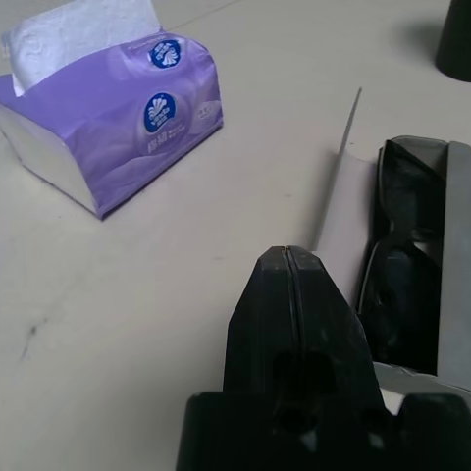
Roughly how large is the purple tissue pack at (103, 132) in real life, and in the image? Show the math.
Actual span ≈ 14.2 cm
Endpoints: (18, 156), (220, 100)
Span in pixels = √((220 − 18)² + (156 − 100)²) = 210 px
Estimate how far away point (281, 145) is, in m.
0.276
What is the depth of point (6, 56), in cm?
20.7
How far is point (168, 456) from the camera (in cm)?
15.6
